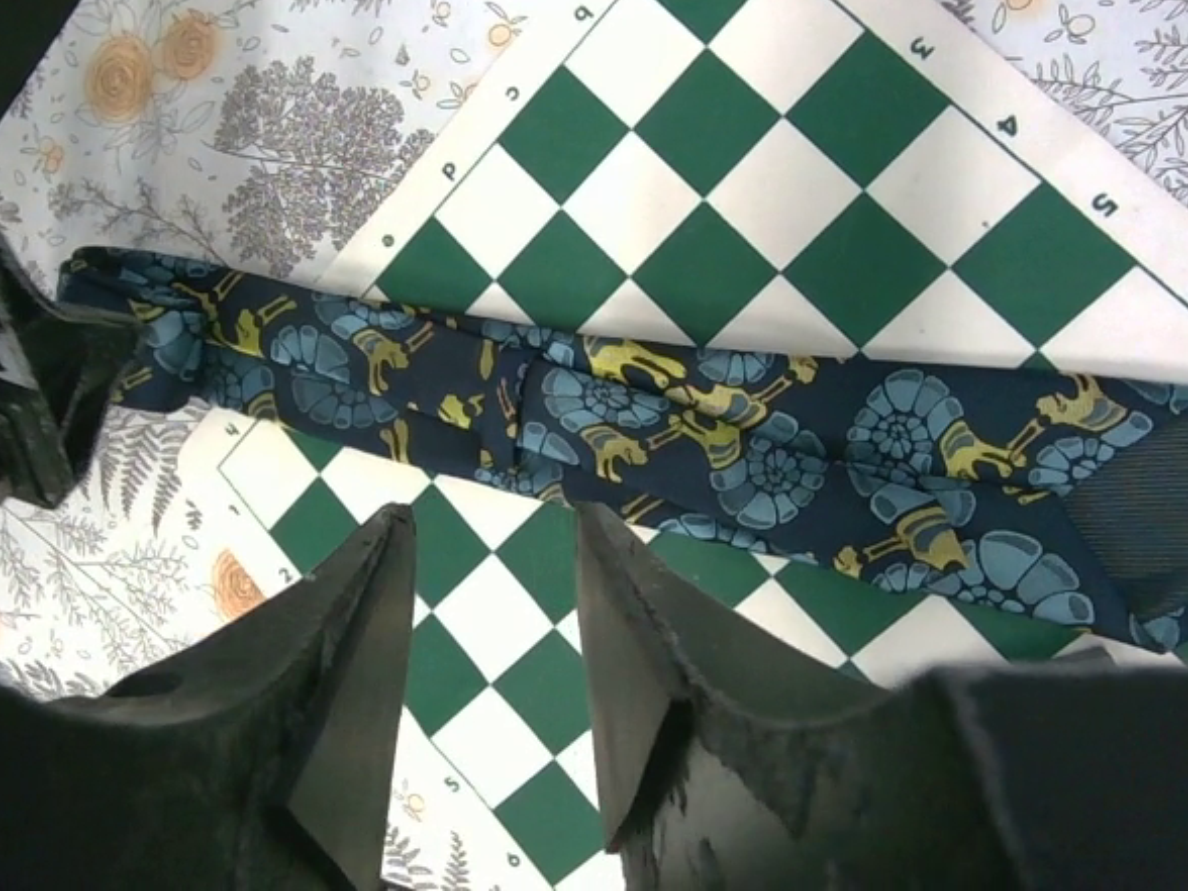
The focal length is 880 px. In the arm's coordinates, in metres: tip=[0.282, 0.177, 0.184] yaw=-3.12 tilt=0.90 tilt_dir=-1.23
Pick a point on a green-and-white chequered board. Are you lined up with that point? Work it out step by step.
Green-and-white chequered board: pixel (748, 164)
Going straight down, the gripper lands at: (670, 453)
Error right in the picture ≈ 0.024 m
Error up in the picture ≈ 0.100 m
Picture right, in the arm's axes = (cos(yaw), sin(yaw)) = (cos(-3.12), sin(-3.12)) = (-1.000, -0.022)
Picture up, in the arm's axes = (-sin(yaw), cos(yaw)) = (0.022, -1.000)
Move = error right × picture right + error up × picture up = 0.024 × (-1.000, -0.022) + 0.100 × (0.022, -1.000) = (-0.022, -0.101) m
Target = tip + move = (0.282, 0.177) + (-0.022, -0.101) = (0.260, 0.076) m
Length of the move = √((-0.022)² + (-0.101)²) = 0.103 m
Lined up (within 0.02 m)? 0.103 ≥ 0.02, so no
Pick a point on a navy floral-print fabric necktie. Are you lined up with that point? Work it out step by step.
Navy floral-print fabric necktie: pixel (1085, 502)
Going straight down, the gripper lands at: (670, 453)
Error right in the picture ≈ 0.125 m
Error up in the picture ≈ -0.013 m
Picture right, in the arm's axes = (cos(yaw), sin(yaw)) = (cos(-3.12), sin(-3.12)) = (-1.000, -0.022)
Picture up, in the arm's axes = (-sin(yaw), cos(yaw)) = (0.022, -1.000)
Move = error right × picture right + error up × picture up = 0.125 × (-1.000, -0.022) + (-0.013) × (0.022, -1.000) = (-0.125, 0.010) m
Target = tip + move = (0.282, 0.177) + (-0.125, 0.010) = (0.157, 0.187) m
Length of the move = √((-0.125)² + 0.010²) = 0.125 m
Lined up (within 0.02 m)? 0.125 ≥ 0.02, so no
